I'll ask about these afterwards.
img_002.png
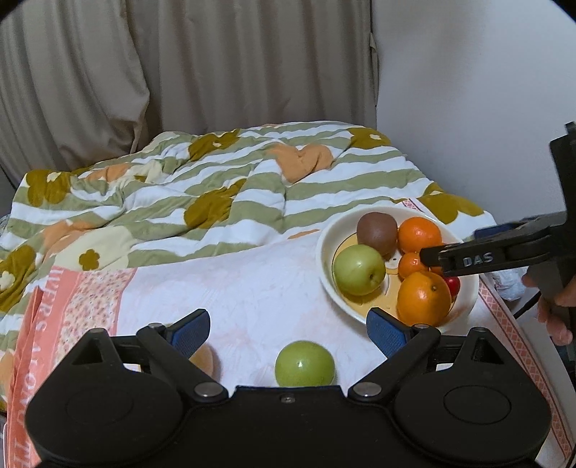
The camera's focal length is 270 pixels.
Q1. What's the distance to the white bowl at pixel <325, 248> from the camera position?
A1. The white bowl at pixel <325, 248> appears at a camera distance of 12.2 inches.

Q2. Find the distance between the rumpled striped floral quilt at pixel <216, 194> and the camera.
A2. The depth of the rumpled striped floral quilt at pixel <216, 194> is 29.3 inches.

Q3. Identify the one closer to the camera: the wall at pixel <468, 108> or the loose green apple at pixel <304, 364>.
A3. Of the two, the wall at pixel <468, 108> and the loose green apple at pixel <304, 364>, the one nearest the camera is the loose green apple.

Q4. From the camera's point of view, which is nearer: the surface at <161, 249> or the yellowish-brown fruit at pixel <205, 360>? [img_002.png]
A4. Comparing the surface at <161, 249> with the yellowish-brown fruit at pixel <205, 360>, the nearer to the camera is the yellowish-brown fruit at pixel <205, 360>.

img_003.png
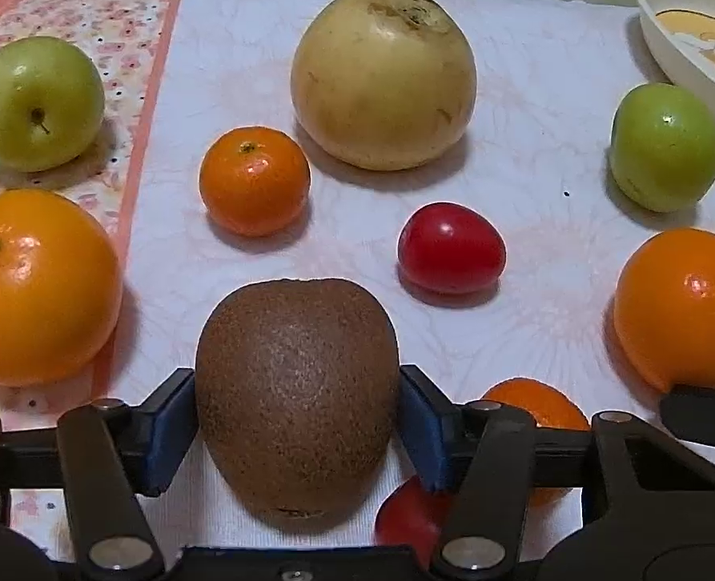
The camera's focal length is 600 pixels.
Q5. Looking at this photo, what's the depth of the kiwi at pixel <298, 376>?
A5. Relative to the camera, the kiwi at pixel <298, 376> sits at a depth of 5.1 inches.

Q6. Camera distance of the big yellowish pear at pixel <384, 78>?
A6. Looking through the camera, the big yellowish pear at pixel <384, 78> is about 7.4 inches away.

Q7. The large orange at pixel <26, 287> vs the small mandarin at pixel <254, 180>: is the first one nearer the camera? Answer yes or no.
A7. yes

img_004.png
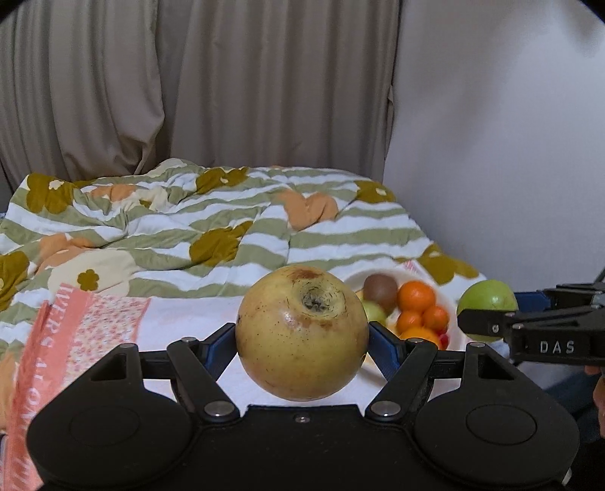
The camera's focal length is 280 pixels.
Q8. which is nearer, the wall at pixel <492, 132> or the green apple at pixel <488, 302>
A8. Comparing the wall at pixel <492, 132> with the green apple at pixel <488, 302>, the nearer to the camera is the green apple.

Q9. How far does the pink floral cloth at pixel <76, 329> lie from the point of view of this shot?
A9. The pink floral cloth at pixel <76, 329> lies at roughly 12.1 inches from the camera.

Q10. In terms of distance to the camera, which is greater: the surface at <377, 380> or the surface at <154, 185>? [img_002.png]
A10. When the surface at <377, 380> and the surface at <154, 185> are compared by camera distance, the farther is the surface at <154, 185>.

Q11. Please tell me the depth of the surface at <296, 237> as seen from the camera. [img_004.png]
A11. The distance between the lens and the surface at <296, 237> is 33.8 inches.

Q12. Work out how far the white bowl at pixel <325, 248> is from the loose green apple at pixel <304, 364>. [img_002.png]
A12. The estimated distance from the loose green apple at pixel <304, 364> to the white bowl at pixel <325, 248> is 5.8 inches.

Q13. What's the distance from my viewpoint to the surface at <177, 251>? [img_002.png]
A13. The surface at <177, 251> sits 24.8 inches from the camera.

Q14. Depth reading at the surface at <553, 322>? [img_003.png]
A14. The surface at <553, 322> has a depth from the camera of 7.7 inches.

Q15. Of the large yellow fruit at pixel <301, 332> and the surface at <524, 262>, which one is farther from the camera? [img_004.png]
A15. Comparing how far the surface at <524, 262> and the large yellow fruit at pixel <301, 332> are from the camera, the farther is the surface at <524, 262>.

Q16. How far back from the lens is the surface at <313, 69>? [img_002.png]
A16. The z-distance from the camera to the surface at <313, 69> is 44.2 inches.

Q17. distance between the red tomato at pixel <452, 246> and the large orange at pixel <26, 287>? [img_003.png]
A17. Measured in 3D, the distance from the red tomato at pixel <452, 246> to the large orange at pixel <26, 287> is 4.8 inches.

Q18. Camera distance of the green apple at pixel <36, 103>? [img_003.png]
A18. The photo places the green apple at pixel <36, 103> at a depth of 7.1 inches.

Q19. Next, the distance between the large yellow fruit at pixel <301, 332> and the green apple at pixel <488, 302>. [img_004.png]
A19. From the large yellow fruit at pixel <301, 332> to the green apple at pixel <488, 302> it is 5.9 inches.

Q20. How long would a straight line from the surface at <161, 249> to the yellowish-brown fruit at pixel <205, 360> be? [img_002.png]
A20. distance from the surface at <161, 249> to the yellowish-brown fruit at pixel <205, 360> is roughly 19.0 inches

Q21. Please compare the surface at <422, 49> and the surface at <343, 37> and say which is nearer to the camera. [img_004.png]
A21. Of the surface at <422, 49> and the surface at <343, 37>, nearest the camera position is the surface at <422, 49>.

